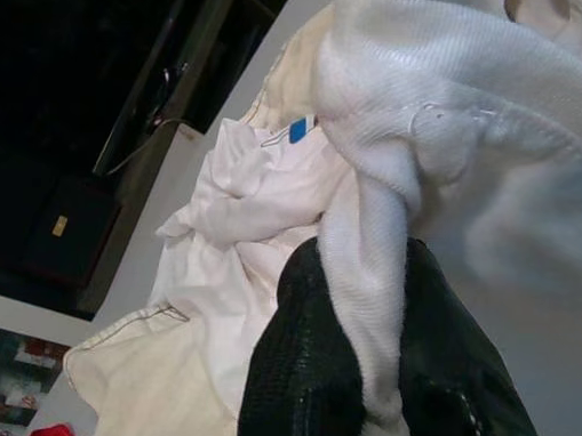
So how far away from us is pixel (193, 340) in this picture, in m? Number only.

0.334

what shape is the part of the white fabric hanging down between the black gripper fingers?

it's a long, narrow strip that tapers toward the bottom.

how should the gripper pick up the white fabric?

pinch a fold and lift gently

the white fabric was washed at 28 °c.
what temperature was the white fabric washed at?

28 °c

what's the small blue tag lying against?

the white fabric

